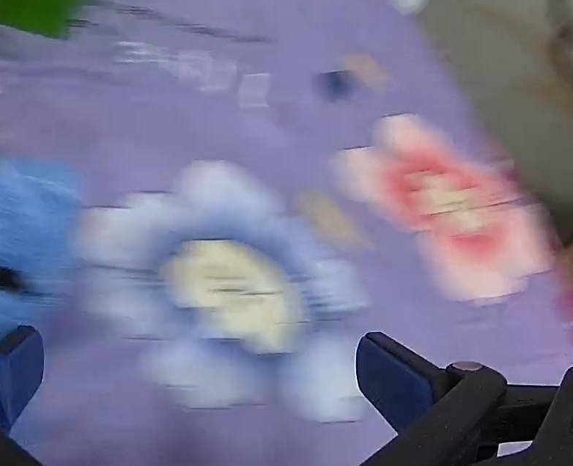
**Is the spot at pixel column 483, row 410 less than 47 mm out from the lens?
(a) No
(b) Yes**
a

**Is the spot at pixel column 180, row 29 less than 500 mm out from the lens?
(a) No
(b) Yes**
b

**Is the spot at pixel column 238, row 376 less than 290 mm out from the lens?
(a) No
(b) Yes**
b

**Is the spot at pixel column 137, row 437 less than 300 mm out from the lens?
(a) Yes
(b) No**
a

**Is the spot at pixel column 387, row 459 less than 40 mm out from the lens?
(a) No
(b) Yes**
a

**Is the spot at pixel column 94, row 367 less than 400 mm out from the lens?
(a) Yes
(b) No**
a

